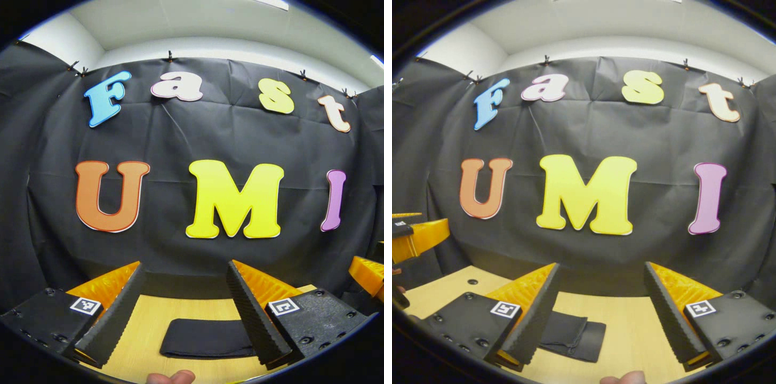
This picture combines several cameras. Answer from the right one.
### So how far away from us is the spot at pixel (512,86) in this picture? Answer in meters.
Somewhere near 0.761 m.

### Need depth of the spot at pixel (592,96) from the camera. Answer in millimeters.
The depth is 694 mm.

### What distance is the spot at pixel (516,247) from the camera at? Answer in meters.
Approximately 0.671 m.

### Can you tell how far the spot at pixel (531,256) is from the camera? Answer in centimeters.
The depth is 65.5 cm.

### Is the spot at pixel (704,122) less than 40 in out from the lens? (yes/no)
yes

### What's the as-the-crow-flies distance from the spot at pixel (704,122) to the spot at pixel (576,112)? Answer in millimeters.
Estimated: 582 mm.

